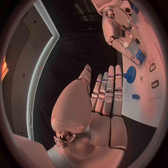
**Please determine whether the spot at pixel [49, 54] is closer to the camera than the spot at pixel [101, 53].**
nope

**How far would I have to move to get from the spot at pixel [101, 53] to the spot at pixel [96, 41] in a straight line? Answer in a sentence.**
It's about 22.0 centimeters.

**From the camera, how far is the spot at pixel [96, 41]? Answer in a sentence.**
Its depth is about 69.1 centimeters.

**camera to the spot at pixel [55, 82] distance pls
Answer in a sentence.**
I'd say 68.0 centimeters.

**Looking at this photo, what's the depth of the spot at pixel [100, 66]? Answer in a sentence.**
It's 61.2 centimeters away.

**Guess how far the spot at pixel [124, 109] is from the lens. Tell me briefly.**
Approximately 16.1 centimeters.

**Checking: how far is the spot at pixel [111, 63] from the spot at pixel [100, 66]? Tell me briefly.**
Around 17.1 centimeters, point to point.

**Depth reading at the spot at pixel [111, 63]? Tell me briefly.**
Approximately 59.2 centimeters.

